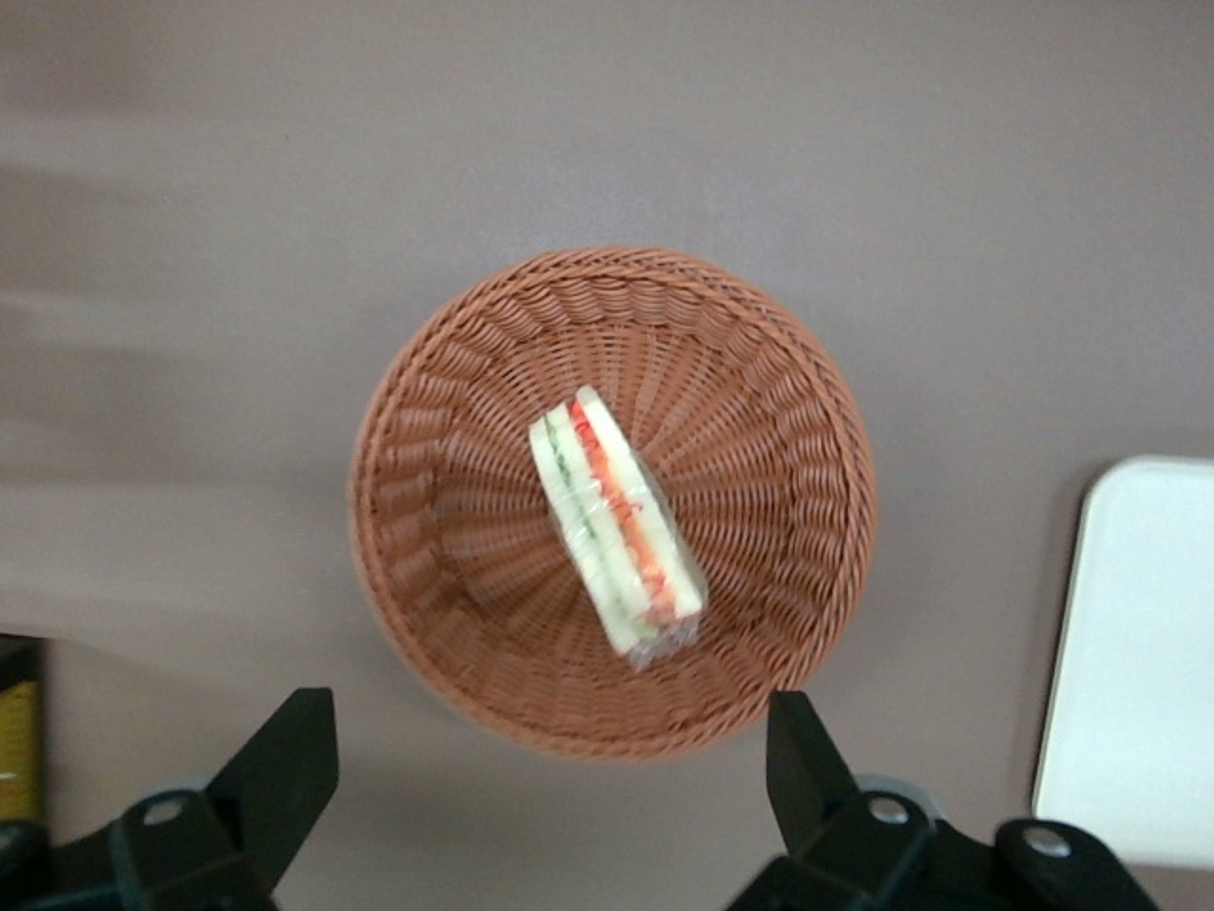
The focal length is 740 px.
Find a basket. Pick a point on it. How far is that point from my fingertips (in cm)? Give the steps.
Where the fingertips would meet: at (557, 701), depth ≈ 16.3 cm
Basket: at (429, 570), depth ≈ 44.9 cm
Ahead = object depth - fingertip depth = 44.9 - 16.3 = 28.6 cm
Right of the fingertips ≈ -9.9 cm
Down from the fingertips ≈ 1.2 cm
Total distance = sqrt(ahead^2 + right^2 + down^2) = sqrt(28.6^2 + (-9.9)^2 + 1.2^2) = 30.3 cm
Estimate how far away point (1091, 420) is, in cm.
45.1
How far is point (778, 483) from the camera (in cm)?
44.6
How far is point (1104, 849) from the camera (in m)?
0.096
